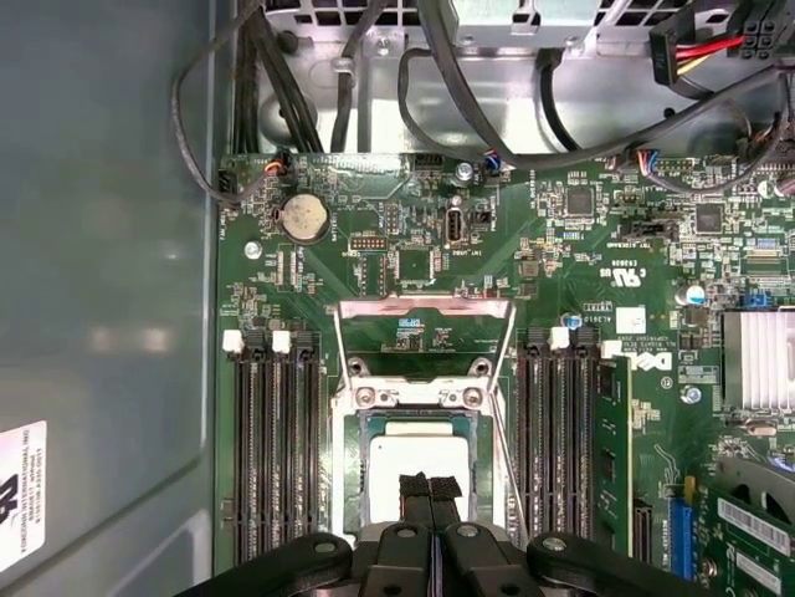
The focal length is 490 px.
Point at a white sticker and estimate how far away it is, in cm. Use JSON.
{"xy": [21, 491], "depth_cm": 11.0}
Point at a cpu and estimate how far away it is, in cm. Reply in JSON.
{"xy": [422, 449], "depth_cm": 20.8}
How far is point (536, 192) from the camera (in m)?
0.220
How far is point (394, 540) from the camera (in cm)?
10.4
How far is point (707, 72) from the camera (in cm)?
23.2
